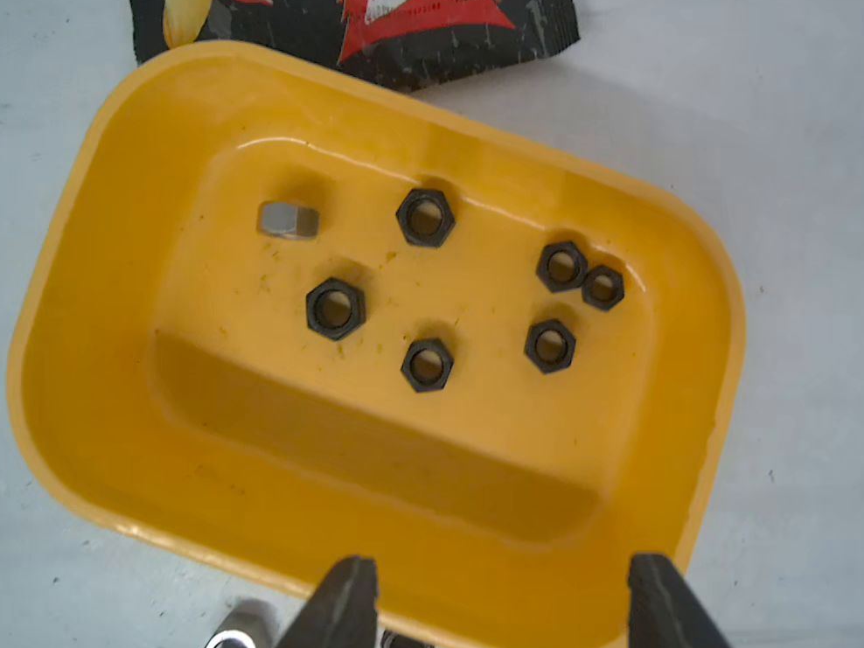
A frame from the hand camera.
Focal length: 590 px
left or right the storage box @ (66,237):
Left
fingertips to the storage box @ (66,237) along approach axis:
12.1 cm
